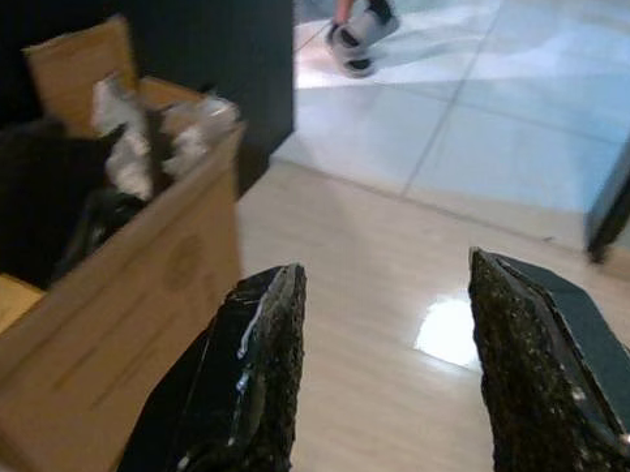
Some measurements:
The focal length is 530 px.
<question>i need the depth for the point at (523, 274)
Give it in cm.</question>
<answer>8.3 cm</answer>
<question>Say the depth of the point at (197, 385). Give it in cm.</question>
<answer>7.0 cm</answer>
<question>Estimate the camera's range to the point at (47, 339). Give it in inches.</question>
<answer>21.5 in</answer>
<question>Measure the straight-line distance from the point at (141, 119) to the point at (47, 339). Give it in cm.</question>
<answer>28.8 cm</answer>
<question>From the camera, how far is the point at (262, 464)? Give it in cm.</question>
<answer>6.9 cm</answer>
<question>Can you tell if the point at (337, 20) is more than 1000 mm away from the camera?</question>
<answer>yep</answer>
